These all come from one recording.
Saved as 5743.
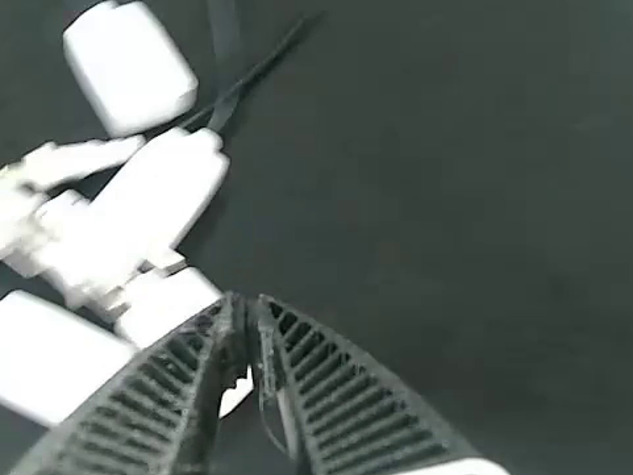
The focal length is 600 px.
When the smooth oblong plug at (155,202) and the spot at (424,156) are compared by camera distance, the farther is the spot at (424,156).
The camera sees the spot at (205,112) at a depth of 0.250 m.
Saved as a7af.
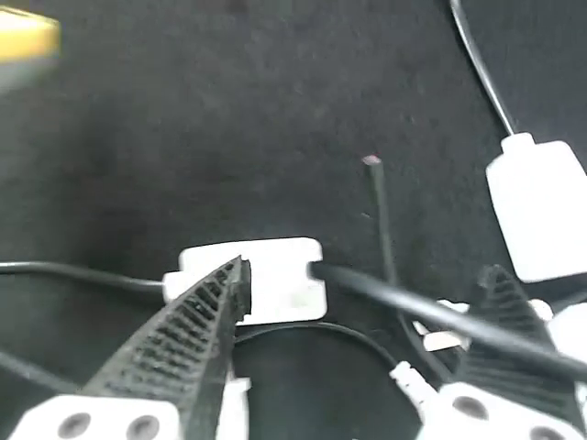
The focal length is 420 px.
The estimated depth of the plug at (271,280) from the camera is 0.150 m.
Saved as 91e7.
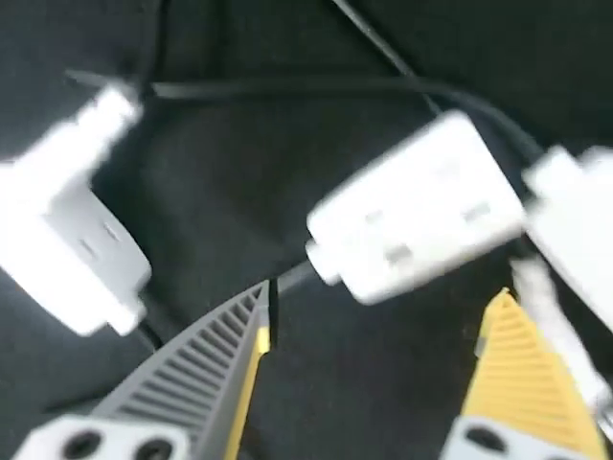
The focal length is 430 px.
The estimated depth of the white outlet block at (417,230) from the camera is 0.107 m.
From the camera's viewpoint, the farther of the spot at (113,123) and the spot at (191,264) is the spot at (191,264).
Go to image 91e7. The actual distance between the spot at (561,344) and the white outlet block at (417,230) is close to 0.056 m.
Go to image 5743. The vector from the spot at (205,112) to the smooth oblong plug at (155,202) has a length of 0.055 m.
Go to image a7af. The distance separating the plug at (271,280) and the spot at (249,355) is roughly 0.033 m.
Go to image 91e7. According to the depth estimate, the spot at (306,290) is 0.135 m from the camera.
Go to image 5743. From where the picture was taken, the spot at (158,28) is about 0.253 m away.
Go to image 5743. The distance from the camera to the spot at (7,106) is 0.223 m.
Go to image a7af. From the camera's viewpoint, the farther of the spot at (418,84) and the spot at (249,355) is the spot at (418,84).
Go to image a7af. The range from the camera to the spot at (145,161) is 0.176 m.
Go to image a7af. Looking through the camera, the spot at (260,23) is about 0.191 m away.
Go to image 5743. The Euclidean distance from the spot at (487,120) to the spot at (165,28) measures 0.161 m.
